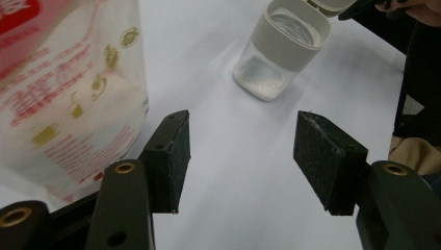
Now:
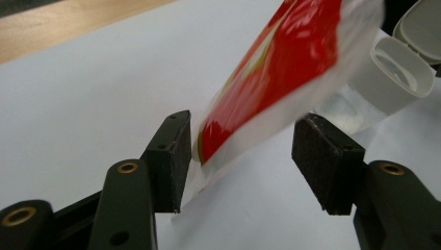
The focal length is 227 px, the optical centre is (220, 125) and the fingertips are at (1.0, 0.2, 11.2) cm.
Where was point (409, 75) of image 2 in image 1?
[312, 29]
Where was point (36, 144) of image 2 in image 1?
out of view
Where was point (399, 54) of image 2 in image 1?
[301, 10]
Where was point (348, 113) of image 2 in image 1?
[274, 77]
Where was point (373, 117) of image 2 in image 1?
[287, 77]
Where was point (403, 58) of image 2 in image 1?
[304, 14]
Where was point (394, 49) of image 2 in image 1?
[295, 5]
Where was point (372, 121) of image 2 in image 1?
[289, 79]
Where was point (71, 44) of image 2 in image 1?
out of view
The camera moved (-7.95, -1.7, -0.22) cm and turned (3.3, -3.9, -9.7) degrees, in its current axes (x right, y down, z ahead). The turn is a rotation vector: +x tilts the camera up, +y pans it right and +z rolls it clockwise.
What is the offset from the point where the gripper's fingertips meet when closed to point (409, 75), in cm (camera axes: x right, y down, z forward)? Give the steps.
In image 1: (312, 29)
Lens distortion: small
With the camera's turn undone = (312, 29) rotated by (-3.3, 3.9, 9.7) degrees = (342, 59)
Disparity in x = 342 - 409 = -67 px
Pixels from centre = 342 - 220 = 122 px
Depth = (focal length × move right - pixels from centre × move ahead) / disparity = (227 × (-7.95) - 122 × (-0.22)) / (-67) = (-1804.65 - (-26.84)) / (-67) = -1777.81 / (-67) = 26.5 cm
Right of the camera ≈ 22.4 cm
Down from the camera ≈ -5.8 cm
From the fingertips = (right, down, depth) - fingertips = (22.4, -5.8, 26.5) - (1.0, 0.2, 11.2) = (21.4, -6.0, 15.3) cm
Would the fingertips close on that exact spot? no
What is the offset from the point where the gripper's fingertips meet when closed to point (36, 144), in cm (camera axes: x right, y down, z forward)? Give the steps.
In image 1: out of view, so can't triangulate
Depth by eye ≈ 19.7 cm
Right of the camera ≈ -16.2 cm
Down from the camera ≈ 1.7 cm
From the fingertips = (right, down, depth) - fingertips = (-16.2, 1.7, 19.7) - (1.0, 0.2, 11.2) = (-17.2, 1.5, 8.5) cm
Would the fingertips close on that exact spot? no
